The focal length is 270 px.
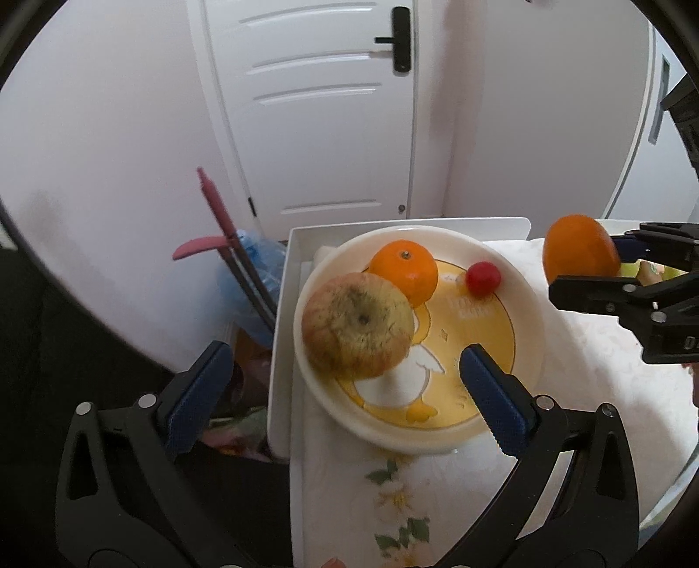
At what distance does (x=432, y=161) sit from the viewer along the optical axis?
41.24 inches

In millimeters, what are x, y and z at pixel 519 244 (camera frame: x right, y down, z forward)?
(197, -31, 264)

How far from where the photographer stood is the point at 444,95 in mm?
821

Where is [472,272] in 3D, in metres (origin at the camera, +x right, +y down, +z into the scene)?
(0.108, 0.002, 0.216)

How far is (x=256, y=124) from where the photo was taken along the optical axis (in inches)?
35.59

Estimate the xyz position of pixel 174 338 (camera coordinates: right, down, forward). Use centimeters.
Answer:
(-48.4, 18.9, 62.0)

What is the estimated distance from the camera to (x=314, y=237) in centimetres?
25.7

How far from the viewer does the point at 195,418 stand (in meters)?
0.069

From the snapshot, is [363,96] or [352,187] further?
[352,187]

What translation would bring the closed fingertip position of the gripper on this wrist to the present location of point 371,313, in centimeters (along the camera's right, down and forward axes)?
(1.5, -0.9, 3.0)

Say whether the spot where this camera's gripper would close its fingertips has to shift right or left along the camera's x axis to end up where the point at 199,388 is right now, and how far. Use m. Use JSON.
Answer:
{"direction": "left", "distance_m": 0.051}

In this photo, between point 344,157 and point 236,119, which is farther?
point 344,157

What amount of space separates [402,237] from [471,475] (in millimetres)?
208

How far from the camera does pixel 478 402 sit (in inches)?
3.38

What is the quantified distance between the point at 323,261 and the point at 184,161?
769 millimetres

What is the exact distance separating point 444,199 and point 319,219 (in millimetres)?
620

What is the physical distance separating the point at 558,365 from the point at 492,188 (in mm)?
786

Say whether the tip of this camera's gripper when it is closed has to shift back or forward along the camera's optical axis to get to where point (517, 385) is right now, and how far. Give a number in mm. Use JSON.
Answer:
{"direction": "back", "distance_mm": 58}

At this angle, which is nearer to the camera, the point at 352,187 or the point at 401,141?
the point at 401,141

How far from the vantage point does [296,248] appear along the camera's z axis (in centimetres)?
25.1

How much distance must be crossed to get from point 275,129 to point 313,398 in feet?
3.388

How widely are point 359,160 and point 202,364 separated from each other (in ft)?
3.604

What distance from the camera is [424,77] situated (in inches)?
30.39

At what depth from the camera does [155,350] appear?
0.531 m

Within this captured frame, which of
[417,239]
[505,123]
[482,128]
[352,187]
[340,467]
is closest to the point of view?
[340,467]

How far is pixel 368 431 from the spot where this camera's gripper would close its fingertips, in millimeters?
60

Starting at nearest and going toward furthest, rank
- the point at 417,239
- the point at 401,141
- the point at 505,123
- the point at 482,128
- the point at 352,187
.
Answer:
1. the point at 417,239
2. the point at 505,123
3. the point at 482,128
4. the point at 401,141
5. the point at 352,187
